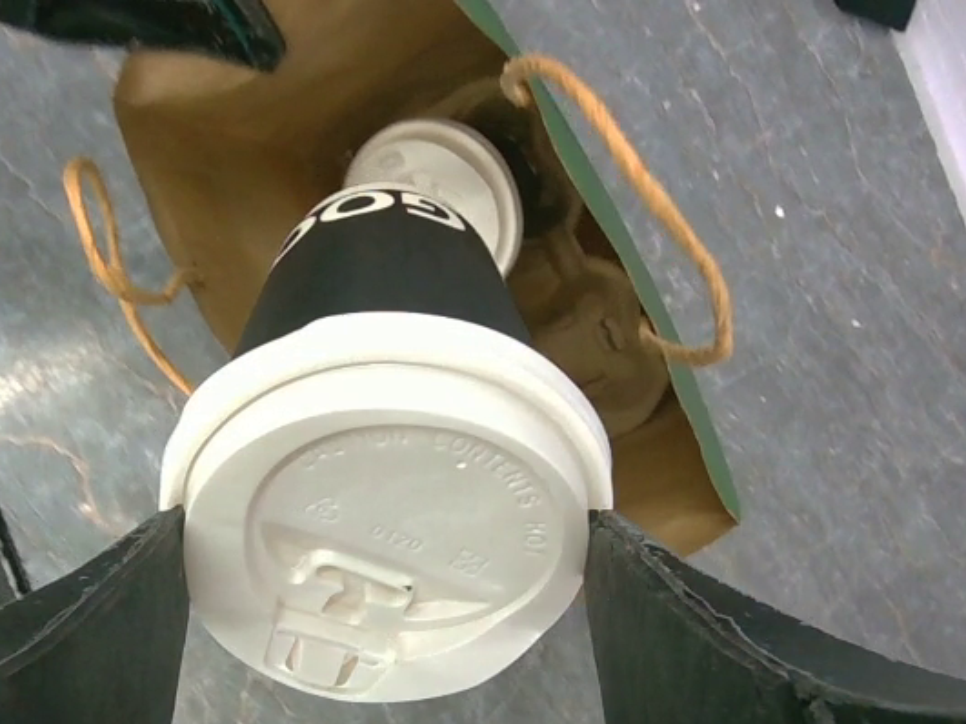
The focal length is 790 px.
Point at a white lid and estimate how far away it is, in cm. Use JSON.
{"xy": [388, 459], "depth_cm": 13.5}
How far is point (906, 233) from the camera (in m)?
0.580
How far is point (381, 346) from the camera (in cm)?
13.2
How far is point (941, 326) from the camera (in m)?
0.580
